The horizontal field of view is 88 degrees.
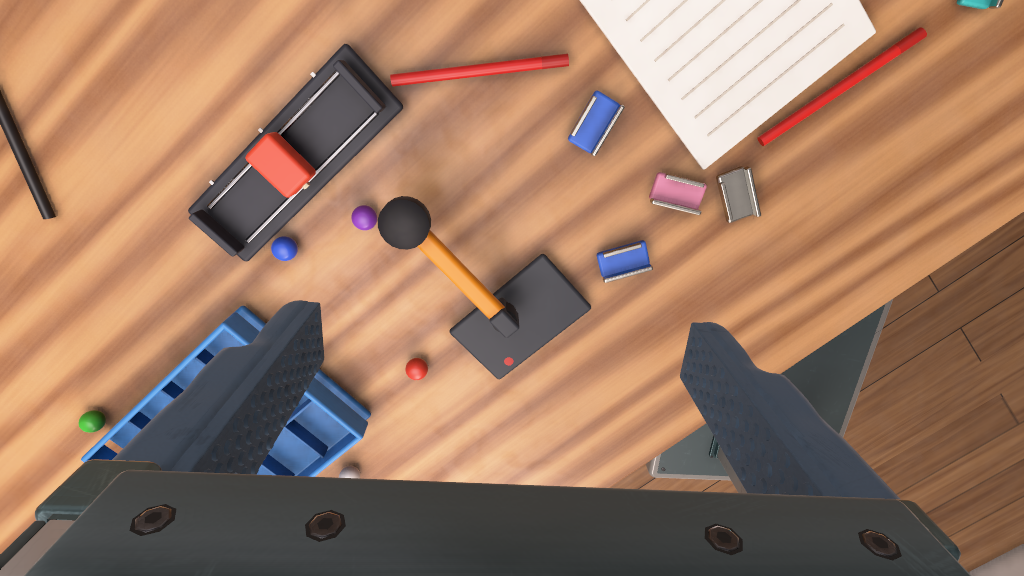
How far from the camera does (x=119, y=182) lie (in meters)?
0.497

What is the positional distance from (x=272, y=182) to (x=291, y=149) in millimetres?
33

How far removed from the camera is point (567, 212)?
51.7 centimetres

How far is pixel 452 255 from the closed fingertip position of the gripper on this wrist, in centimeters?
32.0

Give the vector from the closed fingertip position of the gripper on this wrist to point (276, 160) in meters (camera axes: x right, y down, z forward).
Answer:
(-0.197, -0.124, 0.285)

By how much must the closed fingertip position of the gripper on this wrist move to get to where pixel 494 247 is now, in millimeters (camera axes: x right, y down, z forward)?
(-16, -57, 366)

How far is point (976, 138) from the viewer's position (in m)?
0.500

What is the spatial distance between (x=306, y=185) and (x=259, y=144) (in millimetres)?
49

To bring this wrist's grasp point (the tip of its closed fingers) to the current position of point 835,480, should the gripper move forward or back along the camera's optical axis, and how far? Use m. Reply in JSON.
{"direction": "back", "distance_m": 0.065}

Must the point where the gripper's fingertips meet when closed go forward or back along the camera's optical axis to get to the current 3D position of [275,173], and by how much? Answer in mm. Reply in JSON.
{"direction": "forward", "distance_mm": 289}

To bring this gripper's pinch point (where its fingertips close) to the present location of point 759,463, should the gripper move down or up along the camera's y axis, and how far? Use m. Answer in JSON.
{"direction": "down", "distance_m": 0.023}

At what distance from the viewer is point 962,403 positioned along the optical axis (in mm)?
1521

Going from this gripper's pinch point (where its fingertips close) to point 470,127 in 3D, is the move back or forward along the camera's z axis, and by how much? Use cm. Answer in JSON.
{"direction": "forward", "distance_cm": 32.3}

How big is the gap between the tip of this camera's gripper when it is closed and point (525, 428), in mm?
472

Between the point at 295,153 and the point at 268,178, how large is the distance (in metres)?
0.031

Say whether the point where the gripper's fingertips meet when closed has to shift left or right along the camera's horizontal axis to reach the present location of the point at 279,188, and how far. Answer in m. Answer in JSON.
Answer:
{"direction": "left", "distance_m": 0.198}

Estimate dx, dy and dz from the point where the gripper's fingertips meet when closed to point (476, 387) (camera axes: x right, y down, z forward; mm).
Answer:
(-38, 94, 426)

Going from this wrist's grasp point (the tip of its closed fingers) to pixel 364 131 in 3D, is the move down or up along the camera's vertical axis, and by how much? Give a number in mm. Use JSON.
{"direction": "up", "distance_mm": 156}

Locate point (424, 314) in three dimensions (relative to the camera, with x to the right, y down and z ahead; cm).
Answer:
(-9.1, 2.8, 55.5)

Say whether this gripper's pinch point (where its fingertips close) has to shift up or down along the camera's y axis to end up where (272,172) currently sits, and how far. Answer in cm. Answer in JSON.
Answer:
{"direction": "up", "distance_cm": 11.4}
